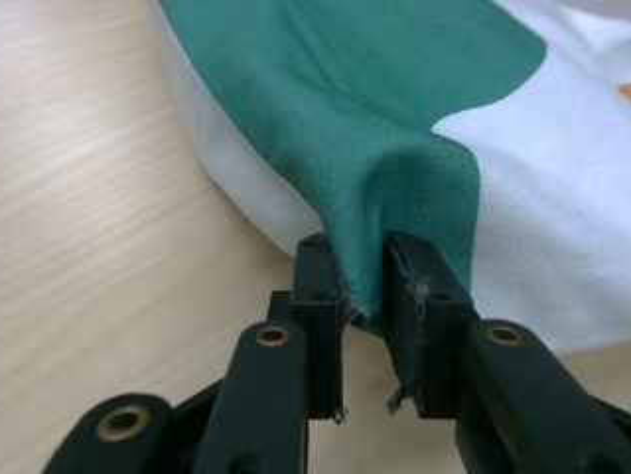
depth excess of the spot at <296, 26> over the spot at <426, 295>: 10.8 cm
depth excess of the spot at <26, 115> over the spot at <555, 320>: 13.7 cm
the spot at <139, 236> observed depth: 18.6 cm
